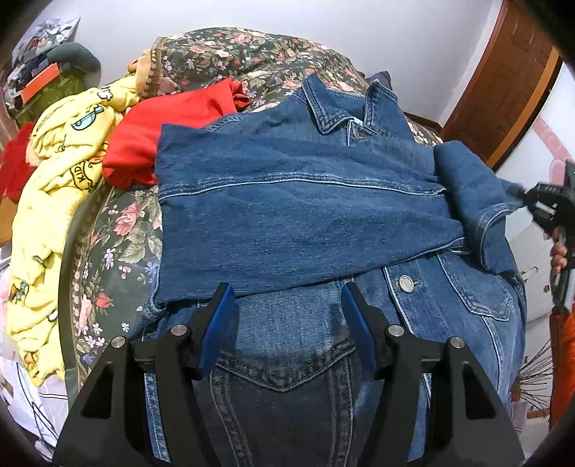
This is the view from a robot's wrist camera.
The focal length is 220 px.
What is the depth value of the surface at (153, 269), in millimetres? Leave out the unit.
202
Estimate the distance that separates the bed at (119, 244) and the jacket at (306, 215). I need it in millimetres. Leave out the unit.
211
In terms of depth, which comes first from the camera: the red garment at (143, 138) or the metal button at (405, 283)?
metal button
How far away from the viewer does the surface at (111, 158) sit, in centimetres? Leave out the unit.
21.9
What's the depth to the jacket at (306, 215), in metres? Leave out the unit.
0.178
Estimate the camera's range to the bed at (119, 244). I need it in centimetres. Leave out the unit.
19.9
